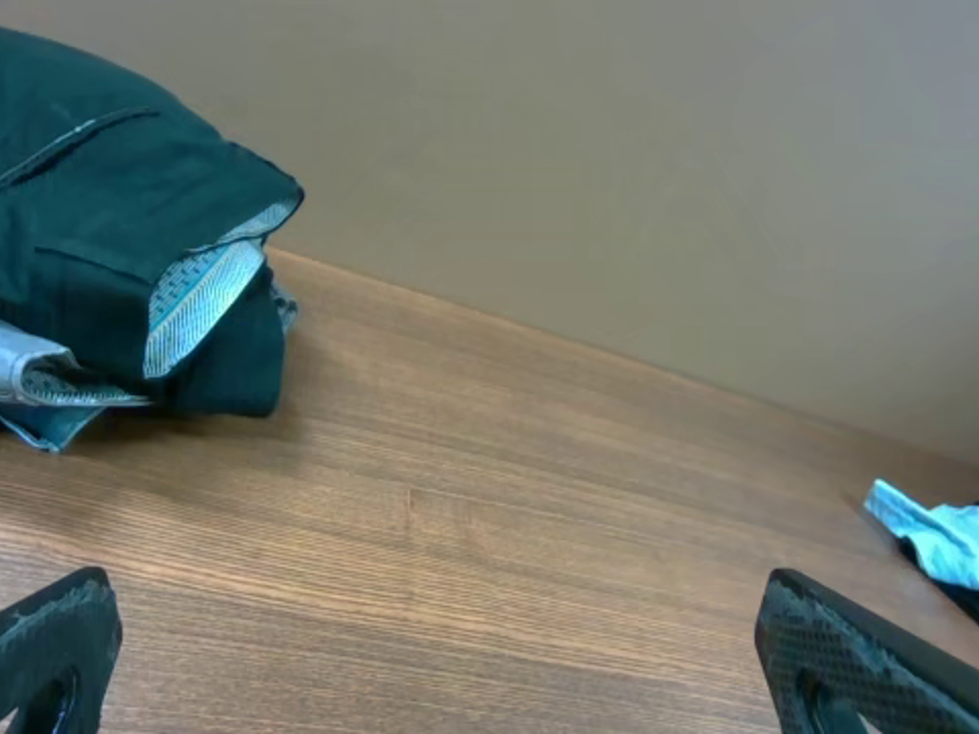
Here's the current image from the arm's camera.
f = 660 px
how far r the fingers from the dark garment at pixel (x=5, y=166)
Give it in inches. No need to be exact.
13 in
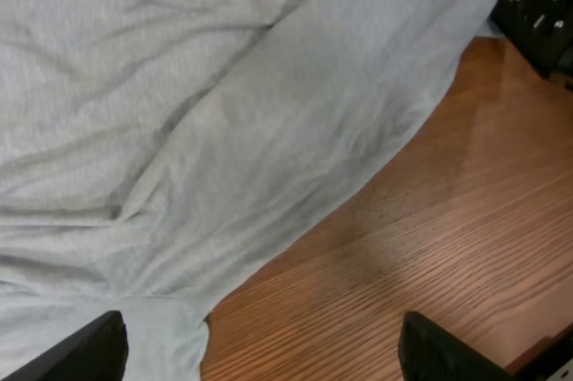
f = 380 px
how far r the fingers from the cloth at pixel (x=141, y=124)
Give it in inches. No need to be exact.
7 in
